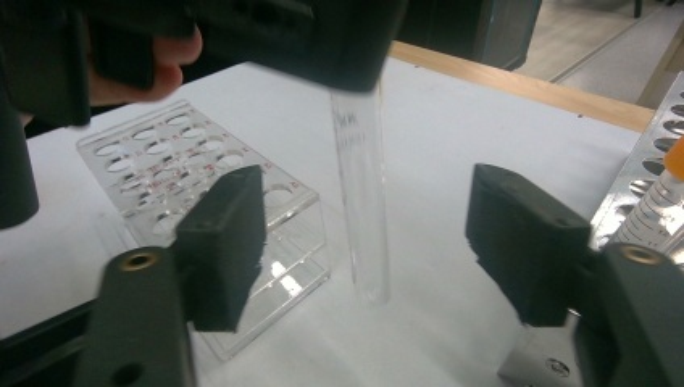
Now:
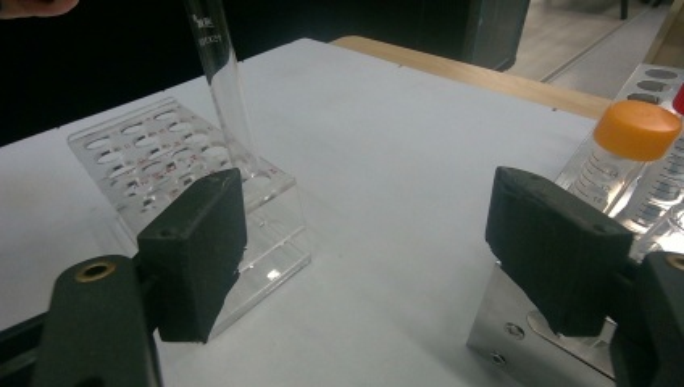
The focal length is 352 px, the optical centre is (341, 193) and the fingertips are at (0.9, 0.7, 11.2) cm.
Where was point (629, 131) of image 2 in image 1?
out of view
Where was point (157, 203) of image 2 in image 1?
[170, 216]
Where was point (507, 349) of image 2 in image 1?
[546, 384]
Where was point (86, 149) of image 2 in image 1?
[95, 155]
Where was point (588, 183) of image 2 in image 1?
[652, 213]
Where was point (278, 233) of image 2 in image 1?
[299, 248]
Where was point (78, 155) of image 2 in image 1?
[87, 162]
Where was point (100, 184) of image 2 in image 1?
[109, 191]
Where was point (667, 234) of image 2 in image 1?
out of view
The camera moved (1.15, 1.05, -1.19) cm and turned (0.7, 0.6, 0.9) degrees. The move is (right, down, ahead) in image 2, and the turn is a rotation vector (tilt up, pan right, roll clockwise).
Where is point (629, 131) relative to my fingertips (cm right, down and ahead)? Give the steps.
In image 1: out of view, so can't triangulate
Depth: about 11.0 cm
Right of the camera = (x - centre x) * depth / focal length = (629 - 341) * 11.0 / 352 = 9.0 cm
Down from the camera = (y - centre y) * depth / focal length = (131 - 193) * 11.0 / 352 = -1.9 cm
From the fingertips = (right, down, depth) - fingertips = (9.0, -1.9, 11.0) - (0.9, 0.7, 11.2) = (8.1, -2.6, -0.2) cm
Is that point where the fingertips would close? no
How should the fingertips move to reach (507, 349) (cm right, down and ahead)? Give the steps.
In image 1: (546, 384)
Lens distortion: small
Corrected for the turn = (546, 384) rotated by (-0.7, -0.6, -0.9) degrees = (545, 385)
Parallax in x = 545 - 507 = 38 px
Pixels from centre = 545 - 341 = 204 px
Depth = (focal length * move right - pixels from centre * move ahead) / parallax = (352 * 1.15 - 204 * (-1.19)) / 38 = (404.8 - (-242.76)) / 38 = 647.56 / 38 = 17.0 cm
Right of the camera = (x - centre x) * depth / focal length = (507 - 341) * 17.0 / 352 = 8.0 cm
Down from the camera = (y - centre y) * depth / focal length = (349 - 193) * 17.0 / 352 = 7.5 cm
From the fingertips = (right, down, depth) - fingertips = (8.0, 7.5, 17.0) - (0.9, 0.7, 11.2) = (7.1, 6.8, 5.8) cm
Is that point where the fingertips would close? no
